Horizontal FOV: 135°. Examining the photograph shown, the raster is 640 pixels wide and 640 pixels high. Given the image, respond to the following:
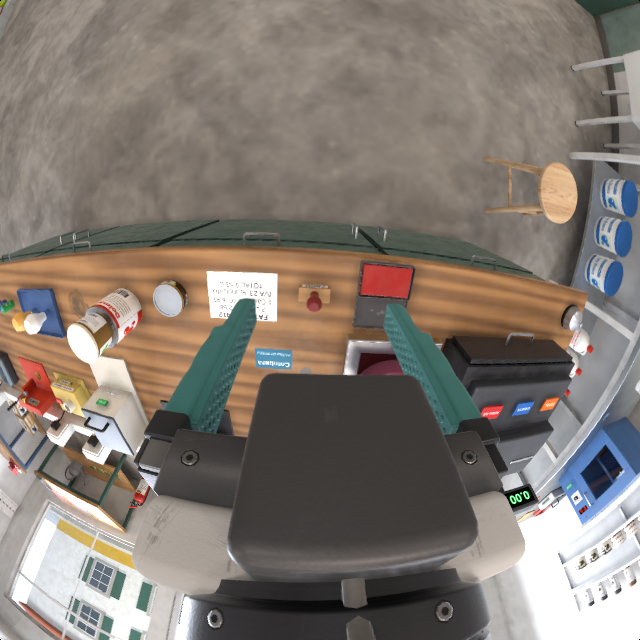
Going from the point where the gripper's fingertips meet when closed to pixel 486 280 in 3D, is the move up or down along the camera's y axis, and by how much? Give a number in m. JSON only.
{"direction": "up", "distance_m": 0.085}

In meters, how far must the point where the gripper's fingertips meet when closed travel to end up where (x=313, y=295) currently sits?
0.338

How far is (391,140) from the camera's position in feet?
3.713

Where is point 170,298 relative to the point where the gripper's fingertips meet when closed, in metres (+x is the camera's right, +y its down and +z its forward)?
(-0.317, -0.041, 0.348)

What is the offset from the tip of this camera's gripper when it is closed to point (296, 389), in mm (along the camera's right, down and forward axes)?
(-5, 17, -123)

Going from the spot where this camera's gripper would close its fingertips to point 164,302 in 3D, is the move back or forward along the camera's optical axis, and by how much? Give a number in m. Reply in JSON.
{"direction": "forward", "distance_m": 0.352}

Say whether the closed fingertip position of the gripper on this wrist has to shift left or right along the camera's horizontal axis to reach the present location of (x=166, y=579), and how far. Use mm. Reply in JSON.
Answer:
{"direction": "left", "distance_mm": 28}

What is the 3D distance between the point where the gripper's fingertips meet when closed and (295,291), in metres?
0.382

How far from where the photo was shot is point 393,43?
0.860 meters

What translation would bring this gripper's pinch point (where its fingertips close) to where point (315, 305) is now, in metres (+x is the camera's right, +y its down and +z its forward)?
(-0.009, -0.021, 0.304)

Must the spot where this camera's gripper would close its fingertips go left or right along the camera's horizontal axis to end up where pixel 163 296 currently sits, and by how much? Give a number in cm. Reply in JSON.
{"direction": "left", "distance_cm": 33.4}

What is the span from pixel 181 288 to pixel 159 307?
0.071m

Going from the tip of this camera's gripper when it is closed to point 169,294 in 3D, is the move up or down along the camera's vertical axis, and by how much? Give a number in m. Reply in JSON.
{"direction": "up", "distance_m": 0.049}

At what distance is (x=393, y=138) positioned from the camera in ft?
3.696

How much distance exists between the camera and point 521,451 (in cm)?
54.8

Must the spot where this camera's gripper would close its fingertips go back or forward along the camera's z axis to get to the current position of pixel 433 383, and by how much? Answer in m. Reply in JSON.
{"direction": "back", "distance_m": 0.071}

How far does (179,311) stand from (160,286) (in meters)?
0.068

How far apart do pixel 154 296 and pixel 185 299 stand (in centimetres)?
7.3

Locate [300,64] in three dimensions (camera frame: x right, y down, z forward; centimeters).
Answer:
(-9.8, -128.2, 93.8)

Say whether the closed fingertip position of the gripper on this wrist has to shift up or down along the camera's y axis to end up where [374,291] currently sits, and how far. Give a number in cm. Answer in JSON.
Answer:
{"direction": "up", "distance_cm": 5.2}
